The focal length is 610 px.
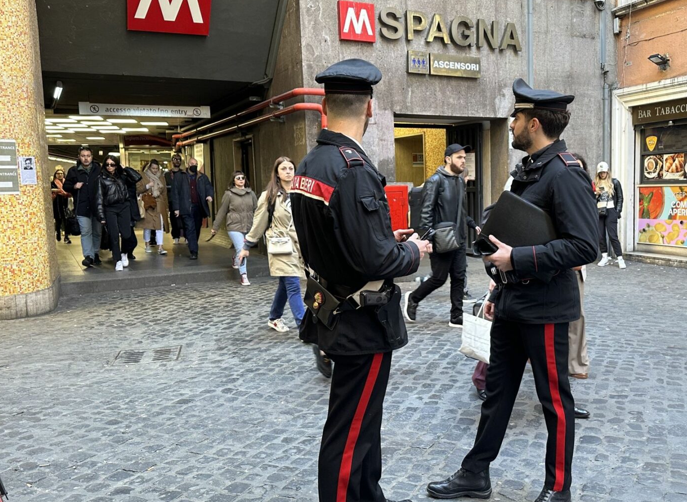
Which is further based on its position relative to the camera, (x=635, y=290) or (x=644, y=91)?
(x=644, y=91)

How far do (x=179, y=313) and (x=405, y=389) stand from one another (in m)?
3.99

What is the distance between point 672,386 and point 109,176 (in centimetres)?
900

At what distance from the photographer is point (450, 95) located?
11.2 m

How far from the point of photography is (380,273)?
2.38 m

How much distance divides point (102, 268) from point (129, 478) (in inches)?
314

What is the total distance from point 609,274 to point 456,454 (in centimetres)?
785

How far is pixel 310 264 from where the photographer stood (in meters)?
2.59

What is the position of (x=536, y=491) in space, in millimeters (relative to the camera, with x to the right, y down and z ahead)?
(1012, 1262, 3221)

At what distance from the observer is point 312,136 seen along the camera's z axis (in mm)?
10153

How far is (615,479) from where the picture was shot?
130 inches

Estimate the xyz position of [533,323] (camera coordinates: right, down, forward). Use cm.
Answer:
(90, 35, 292)

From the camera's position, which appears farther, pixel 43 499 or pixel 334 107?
pixel 43 499

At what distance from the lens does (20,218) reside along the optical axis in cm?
771

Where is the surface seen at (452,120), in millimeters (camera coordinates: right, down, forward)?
(2192, -2624, 12350)

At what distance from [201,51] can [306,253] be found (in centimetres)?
876

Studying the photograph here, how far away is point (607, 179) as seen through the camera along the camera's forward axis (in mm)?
11117

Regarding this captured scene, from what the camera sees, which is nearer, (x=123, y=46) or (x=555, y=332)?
(x=555, y=332)

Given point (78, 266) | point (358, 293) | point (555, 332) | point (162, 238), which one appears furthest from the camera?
point (162, 238)

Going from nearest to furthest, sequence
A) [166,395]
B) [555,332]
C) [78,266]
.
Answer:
[555,332] → [166,395] → [78,266]

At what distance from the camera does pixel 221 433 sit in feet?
13.4

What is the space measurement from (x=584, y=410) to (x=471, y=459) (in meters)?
1.41

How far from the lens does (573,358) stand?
191 inches
